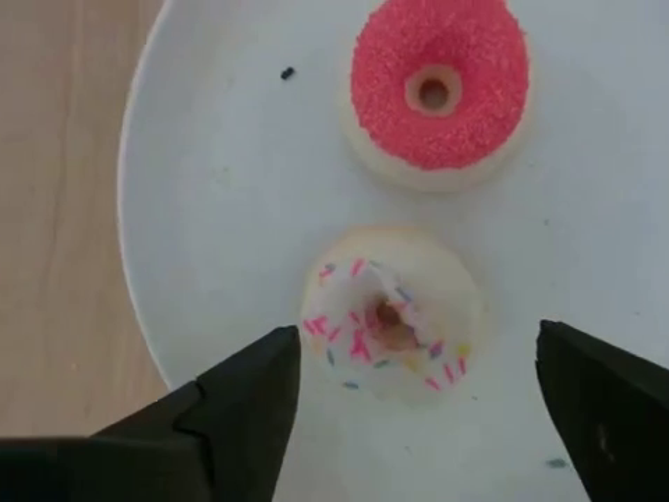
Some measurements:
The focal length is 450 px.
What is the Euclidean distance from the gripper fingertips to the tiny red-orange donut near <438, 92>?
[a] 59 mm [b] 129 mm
[a]
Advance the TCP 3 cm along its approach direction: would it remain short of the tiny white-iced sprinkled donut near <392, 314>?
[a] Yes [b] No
[b]
